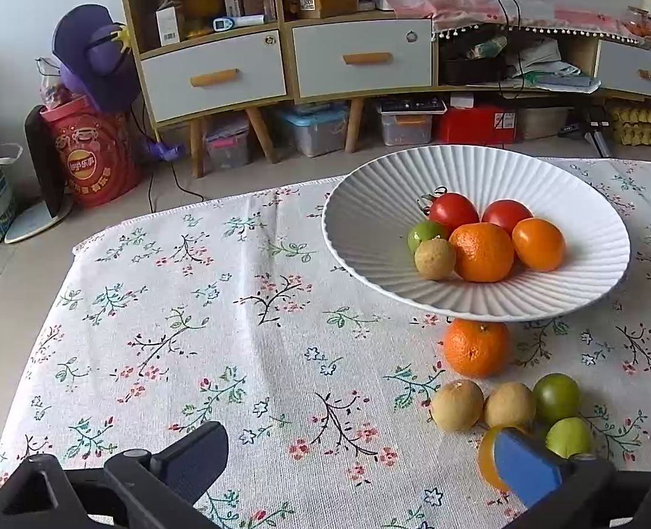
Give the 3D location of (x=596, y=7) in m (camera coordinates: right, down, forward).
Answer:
(0.934, -0.982, 1.174)

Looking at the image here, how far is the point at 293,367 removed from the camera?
24.9cm

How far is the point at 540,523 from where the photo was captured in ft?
0.195

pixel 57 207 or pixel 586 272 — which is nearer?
pixel 586 272

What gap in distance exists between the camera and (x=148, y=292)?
12.73 inches

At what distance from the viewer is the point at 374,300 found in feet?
0.944

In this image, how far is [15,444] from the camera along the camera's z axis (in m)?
0.221

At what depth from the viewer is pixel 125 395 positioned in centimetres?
24.6

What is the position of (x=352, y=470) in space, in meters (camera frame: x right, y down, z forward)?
(0.012, 0.098, 0.195)

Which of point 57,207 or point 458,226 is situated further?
point 57,207

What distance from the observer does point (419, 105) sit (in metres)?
1.178

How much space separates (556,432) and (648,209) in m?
0.312

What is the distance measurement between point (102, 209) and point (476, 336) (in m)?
1.258

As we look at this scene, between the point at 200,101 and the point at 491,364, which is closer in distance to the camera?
the point at 491,364

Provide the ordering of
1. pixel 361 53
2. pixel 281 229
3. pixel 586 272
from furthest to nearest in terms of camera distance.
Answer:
pixel 361 53 → pixel 281 229 → pixel 586 272

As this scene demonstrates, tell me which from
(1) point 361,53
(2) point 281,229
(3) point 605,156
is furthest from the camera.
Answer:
(3) point 605,156

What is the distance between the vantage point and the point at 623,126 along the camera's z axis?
1220 millimetres

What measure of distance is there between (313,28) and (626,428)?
1.082 m

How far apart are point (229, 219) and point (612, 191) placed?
1.244 ft

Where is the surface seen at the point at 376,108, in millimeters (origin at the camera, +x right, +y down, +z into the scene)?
(138, -458, 1224)

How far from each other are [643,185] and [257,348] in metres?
0.435

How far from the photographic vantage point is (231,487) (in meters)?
0.194
